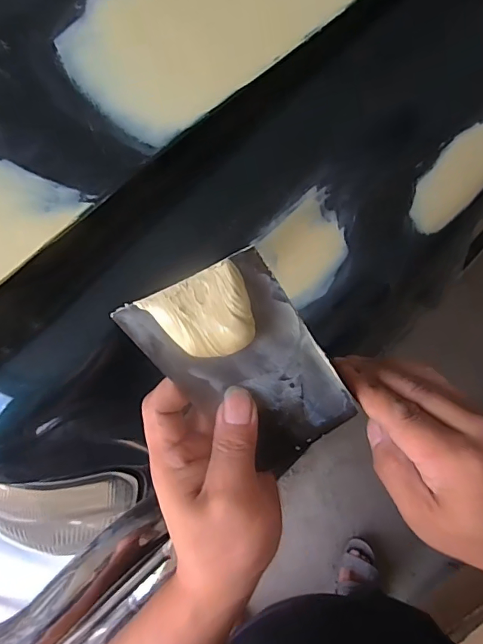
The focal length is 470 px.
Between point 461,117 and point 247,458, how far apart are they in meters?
0.519

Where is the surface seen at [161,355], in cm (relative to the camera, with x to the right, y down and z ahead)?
(-4.0, 1.8, 23.7)

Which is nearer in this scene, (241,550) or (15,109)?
(241,550)

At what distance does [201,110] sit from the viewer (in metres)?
0.399

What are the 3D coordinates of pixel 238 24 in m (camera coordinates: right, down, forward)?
(-0.002, -0.255, 0.431)

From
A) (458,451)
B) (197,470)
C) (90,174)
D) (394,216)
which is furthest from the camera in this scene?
(394,216)

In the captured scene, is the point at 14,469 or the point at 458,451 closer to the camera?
the point at 458,451

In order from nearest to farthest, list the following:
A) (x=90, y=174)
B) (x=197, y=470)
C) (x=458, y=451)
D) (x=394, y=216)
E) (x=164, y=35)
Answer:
(x=458, y=451) → (x=197, y=470) → (x=90, y=174) → (x=164, y=35) → (x=394, y=216)

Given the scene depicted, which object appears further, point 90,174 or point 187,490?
point 90,174

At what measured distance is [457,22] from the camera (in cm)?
53.8

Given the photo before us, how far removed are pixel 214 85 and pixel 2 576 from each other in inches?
26.19

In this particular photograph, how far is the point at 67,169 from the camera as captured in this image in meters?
0.379

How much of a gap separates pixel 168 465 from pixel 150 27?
14.81 inches

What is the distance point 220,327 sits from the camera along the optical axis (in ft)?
0.719

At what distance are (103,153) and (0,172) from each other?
80mm

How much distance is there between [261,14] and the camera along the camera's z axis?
1.442 feet

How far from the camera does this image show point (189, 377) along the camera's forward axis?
245 millimetres

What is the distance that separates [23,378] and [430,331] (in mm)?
2389

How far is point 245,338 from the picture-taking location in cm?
22.4

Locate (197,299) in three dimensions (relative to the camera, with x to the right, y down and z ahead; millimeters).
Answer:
(-20, -10, 221)

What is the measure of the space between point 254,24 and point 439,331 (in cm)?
229.1

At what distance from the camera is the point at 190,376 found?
0.245 meters

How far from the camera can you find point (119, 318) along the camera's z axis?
225 mm
